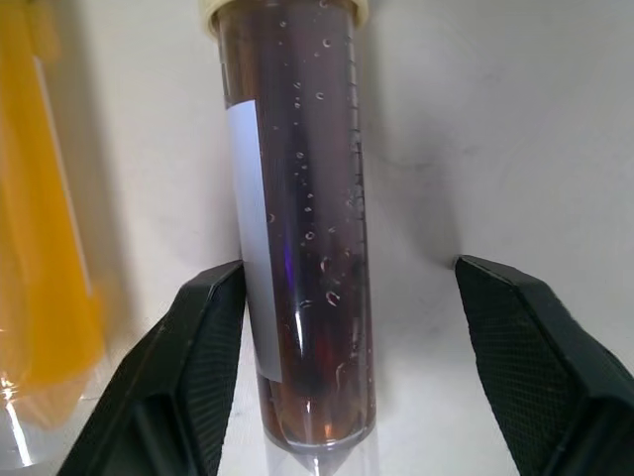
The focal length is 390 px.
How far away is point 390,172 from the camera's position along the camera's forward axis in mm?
100

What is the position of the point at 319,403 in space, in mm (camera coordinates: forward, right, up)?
(84, 1, -35)

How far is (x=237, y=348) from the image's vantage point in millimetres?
90

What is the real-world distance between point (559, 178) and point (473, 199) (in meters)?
0.023

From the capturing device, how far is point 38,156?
0.275ft

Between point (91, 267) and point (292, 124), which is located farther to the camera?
point (91, 267)

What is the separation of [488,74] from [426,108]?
17 millimetres

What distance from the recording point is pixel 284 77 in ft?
0.234

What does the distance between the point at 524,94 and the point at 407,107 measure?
0.098ft

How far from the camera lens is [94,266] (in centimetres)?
10.4

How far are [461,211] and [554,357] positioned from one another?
4.7cm

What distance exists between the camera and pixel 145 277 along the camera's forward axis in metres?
0.105

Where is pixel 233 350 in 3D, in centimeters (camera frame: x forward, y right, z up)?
(8.5, -1.8, -2.4)

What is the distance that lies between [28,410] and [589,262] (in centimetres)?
14.3

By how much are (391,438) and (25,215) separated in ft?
0.343

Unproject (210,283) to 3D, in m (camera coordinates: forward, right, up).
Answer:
(0.079, -0.021, -0.009)

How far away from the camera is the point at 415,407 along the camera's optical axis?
0.346 ft

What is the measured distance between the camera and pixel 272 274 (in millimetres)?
80

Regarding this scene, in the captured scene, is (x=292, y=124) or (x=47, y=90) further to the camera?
(x=47, y=90)

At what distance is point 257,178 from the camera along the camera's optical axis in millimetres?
77
